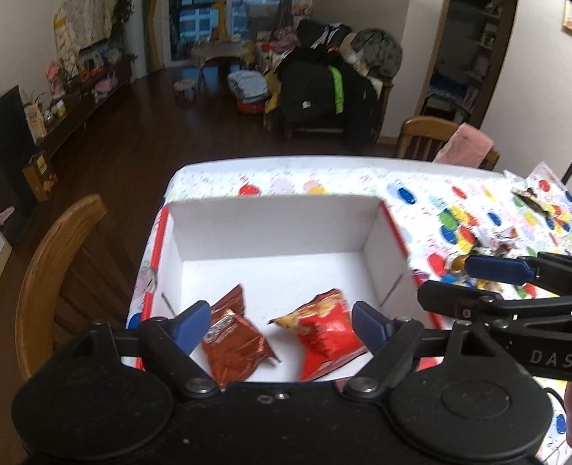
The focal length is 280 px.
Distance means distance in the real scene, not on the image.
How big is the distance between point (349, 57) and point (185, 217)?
2081 millimetres

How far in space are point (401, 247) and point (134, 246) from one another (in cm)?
134.1

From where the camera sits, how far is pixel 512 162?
0.913 meters

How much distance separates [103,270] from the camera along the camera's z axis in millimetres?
506

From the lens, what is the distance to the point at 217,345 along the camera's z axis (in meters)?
0.262

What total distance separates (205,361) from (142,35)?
15.497 feet

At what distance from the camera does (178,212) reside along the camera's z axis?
1.038ft

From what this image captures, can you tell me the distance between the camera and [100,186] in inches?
62.36

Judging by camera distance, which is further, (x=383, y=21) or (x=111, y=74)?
(x=111, y=74)

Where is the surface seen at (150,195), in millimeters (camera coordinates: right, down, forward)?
(-830, -231, 1545)

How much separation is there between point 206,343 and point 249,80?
97.76 inches

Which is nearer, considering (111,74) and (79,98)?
(79,98)

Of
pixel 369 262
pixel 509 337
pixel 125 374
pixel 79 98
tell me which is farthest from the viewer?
pixel 79 98

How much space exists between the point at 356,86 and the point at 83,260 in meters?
1.844

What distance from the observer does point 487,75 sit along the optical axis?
1873 millimetres

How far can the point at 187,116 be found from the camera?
7.610ft

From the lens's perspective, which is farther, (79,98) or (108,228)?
(79,98)

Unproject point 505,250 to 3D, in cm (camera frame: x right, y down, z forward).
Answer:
(43.2, 3.1, 41.8)

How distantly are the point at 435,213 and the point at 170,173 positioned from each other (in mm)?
1653

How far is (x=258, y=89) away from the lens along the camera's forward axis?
2229mm

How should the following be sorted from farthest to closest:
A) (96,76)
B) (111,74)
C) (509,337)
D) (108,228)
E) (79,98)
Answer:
(111,74), (96,76), (79,98), (108,228), (509,337)

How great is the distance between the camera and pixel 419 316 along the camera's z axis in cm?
25.7

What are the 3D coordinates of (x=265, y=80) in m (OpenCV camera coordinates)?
(-0.180, -1.399, 2.273)
